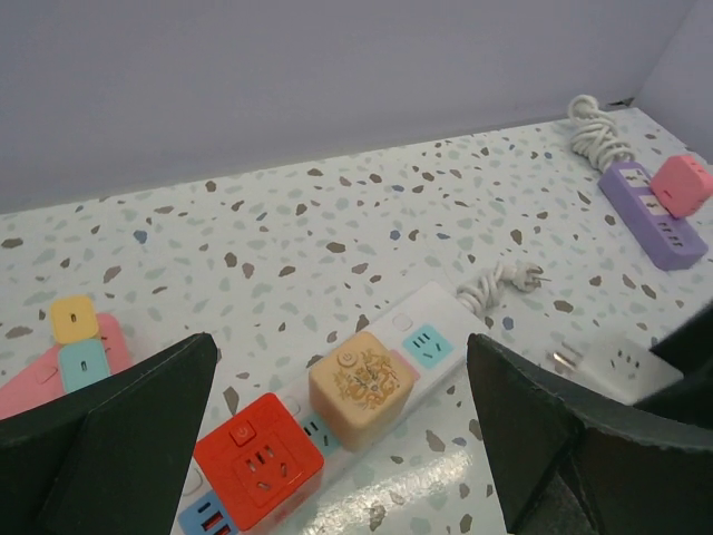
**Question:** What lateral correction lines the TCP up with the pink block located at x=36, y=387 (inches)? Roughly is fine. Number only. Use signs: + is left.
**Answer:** 9

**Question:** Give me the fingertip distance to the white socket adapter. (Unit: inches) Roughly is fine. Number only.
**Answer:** 10

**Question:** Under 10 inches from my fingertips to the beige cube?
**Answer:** yep

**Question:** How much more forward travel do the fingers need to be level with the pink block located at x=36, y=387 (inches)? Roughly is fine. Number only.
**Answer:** 3

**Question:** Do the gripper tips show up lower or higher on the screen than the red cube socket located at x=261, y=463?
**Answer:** higher

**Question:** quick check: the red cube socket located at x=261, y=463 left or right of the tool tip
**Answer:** left

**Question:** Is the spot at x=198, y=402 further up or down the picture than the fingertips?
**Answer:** down

